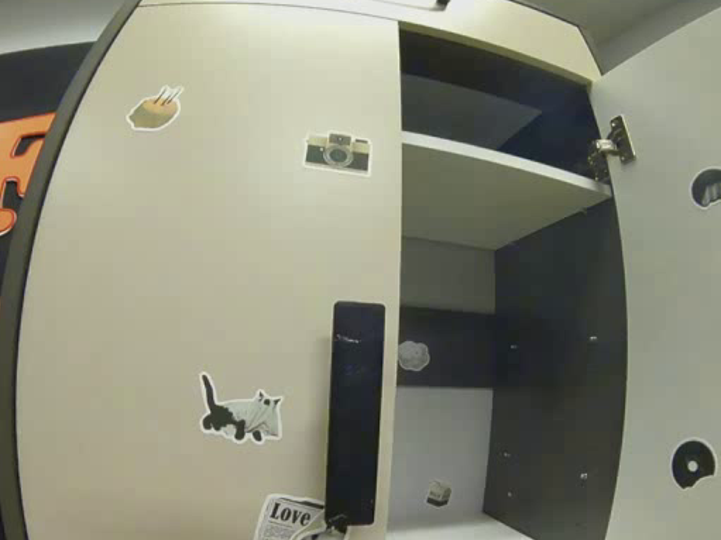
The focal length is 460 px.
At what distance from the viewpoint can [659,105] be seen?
0.341 meters

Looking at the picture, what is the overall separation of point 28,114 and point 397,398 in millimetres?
935

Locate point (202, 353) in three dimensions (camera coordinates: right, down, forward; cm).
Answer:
(-9.7, 5.5, 25.9)

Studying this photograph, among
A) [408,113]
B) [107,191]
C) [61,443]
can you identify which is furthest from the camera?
[408,113]

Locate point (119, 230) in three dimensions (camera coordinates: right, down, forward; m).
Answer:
(-0.156, -0.036, 0.267)

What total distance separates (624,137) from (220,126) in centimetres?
37.8

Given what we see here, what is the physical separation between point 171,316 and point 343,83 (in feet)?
0.816

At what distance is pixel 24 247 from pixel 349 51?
0.316 m

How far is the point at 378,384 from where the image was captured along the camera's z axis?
244 mm

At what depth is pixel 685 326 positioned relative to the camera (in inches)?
11.80

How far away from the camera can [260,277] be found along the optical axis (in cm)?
28.1

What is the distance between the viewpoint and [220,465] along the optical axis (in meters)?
0.243

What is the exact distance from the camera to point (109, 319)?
0.249m

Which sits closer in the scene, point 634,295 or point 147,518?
point 147,518

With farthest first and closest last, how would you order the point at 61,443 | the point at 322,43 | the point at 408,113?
the point at 408,113 → the point at 322,43 → the point at 61,443

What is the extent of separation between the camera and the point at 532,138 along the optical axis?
58.0cm

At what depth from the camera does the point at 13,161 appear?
64.5 centimetres

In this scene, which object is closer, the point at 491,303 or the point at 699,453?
the point at 699,453

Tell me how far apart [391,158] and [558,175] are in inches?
7.93

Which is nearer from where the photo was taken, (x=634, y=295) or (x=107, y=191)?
(x=107, y=191)

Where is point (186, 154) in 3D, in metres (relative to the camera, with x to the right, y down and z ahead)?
(-0.119, -0.098, 0.295)

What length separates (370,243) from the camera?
0.307m

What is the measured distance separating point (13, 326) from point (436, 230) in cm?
50.5
